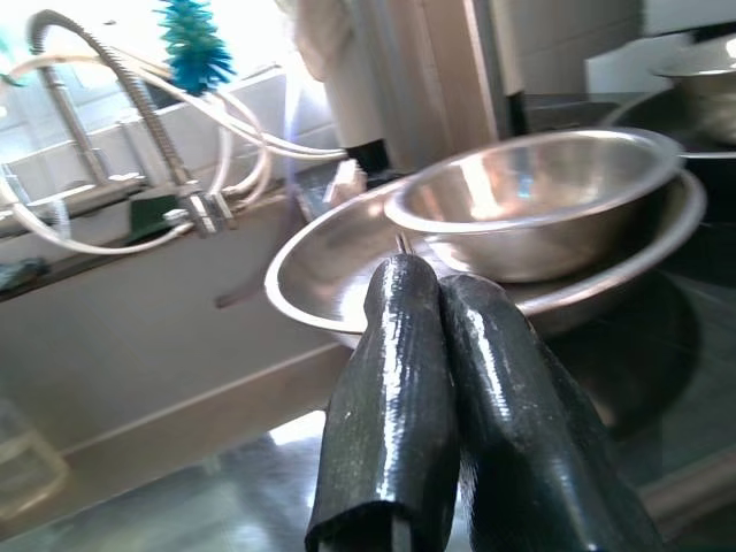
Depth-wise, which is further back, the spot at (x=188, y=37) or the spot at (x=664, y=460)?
The spot at (x=188, y=37).
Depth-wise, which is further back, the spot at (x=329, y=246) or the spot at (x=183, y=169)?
The spot at (x=183, y=169).
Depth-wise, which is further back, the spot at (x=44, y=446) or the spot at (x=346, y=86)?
The spot at (x=44, y=446).
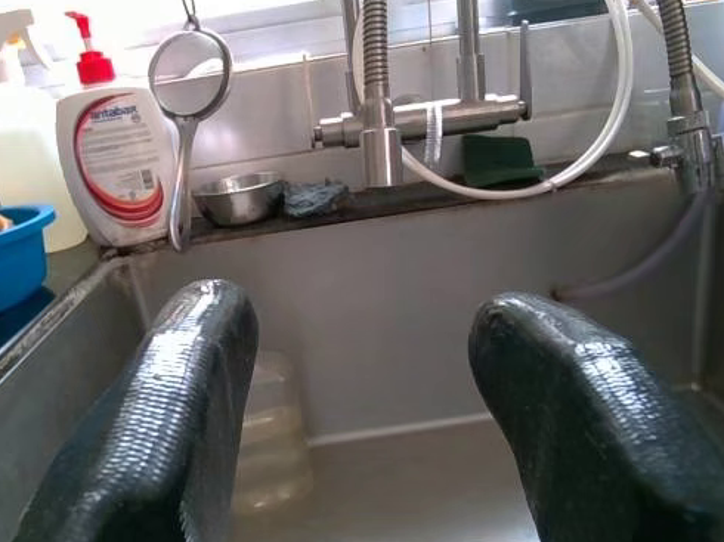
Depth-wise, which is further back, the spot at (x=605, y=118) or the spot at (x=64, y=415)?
The spot at (x=605, y=118).
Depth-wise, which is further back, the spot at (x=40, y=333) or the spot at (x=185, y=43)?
The spot at (x=185, y=43).
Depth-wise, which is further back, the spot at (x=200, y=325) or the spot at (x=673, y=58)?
The spot at (x=673, y=58).
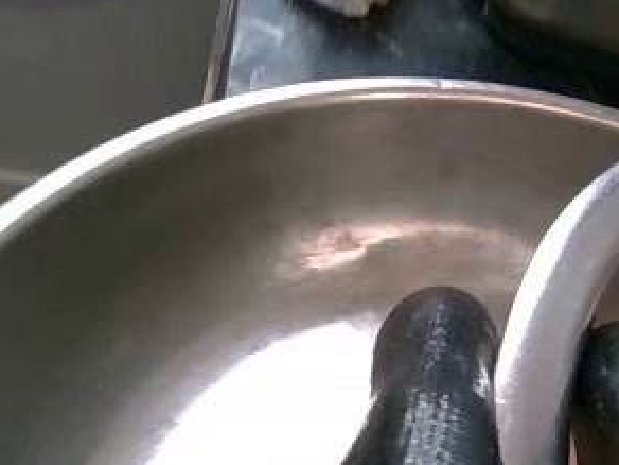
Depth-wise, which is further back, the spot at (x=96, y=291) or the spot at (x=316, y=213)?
The spot at (x=316, y=213).
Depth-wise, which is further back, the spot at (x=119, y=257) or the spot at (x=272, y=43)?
The spot at (x=272, y=43).
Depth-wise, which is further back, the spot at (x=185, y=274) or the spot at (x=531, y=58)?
The spot at (x=531, y=58).
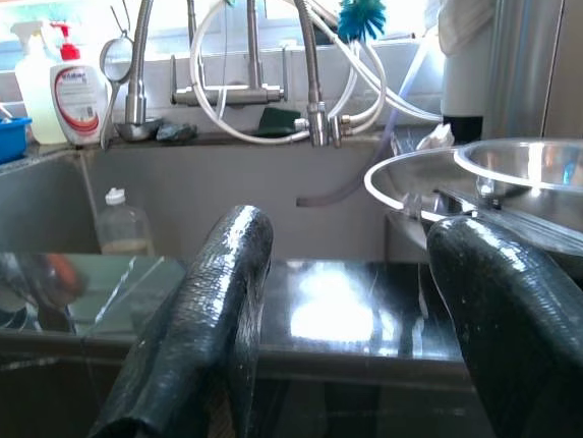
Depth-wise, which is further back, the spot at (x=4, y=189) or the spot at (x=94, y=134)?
The spot at (x=94, y=134).
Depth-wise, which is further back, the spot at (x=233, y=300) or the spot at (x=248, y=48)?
The spot at (x=248, y=48).
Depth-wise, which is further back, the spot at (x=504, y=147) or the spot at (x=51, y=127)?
The spot at (x=51, y=127).
